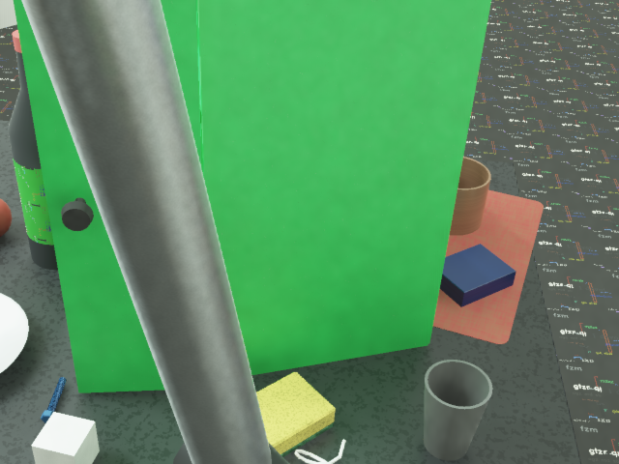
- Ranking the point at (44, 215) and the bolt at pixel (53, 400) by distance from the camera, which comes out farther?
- The point at (44, 215)
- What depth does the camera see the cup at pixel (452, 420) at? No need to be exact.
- Around 79 cm
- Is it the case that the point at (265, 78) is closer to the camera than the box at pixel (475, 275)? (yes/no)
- Yes
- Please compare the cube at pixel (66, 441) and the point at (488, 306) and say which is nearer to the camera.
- The cube at pixel (66, 441)
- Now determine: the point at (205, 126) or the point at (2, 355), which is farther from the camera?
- The point at (2, 355)
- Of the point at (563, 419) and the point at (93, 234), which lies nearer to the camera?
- The point at (93, 234)
